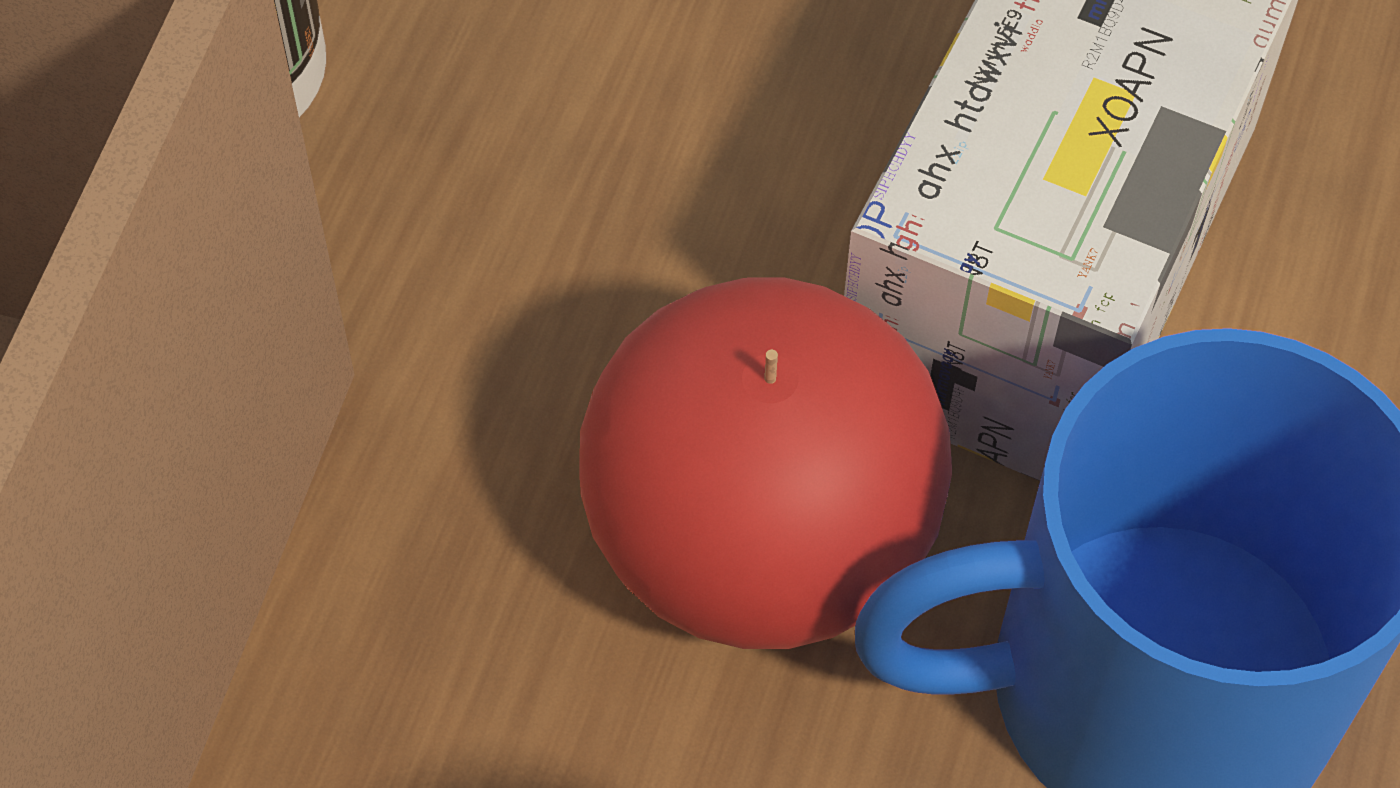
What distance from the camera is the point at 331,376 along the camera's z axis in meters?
0.63

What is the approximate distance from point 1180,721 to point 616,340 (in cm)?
18.7

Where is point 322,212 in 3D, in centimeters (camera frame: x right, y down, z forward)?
(-9.6, -4.6, 67.3)

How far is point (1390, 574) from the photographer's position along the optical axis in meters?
0.56

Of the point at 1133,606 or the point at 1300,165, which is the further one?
the point at 1300,165

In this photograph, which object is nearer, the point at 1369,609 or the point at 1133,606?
the point at 1369,609

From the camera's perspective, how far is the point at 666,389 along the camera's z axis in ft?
1.86

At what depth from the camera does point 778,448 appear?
1.824ft

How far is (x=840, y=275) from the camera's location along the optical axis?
66.6 cm

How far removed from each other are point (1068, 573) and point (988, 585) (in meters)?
0.02

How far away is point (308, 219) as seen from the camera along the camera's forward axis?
57.9 cm

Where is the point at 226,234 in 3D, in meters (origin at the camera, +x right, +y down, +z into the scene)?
(-0.095, -0.032, 0.527)

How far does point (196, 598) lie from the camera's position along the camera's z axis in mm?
568

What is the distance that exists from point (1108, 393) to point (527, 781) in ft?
0.53

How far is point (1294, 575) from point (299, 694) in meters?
0.23

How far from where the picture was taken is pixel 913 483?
0.57 metres

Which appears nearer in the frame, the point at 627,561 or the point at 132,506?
the point at 132,506
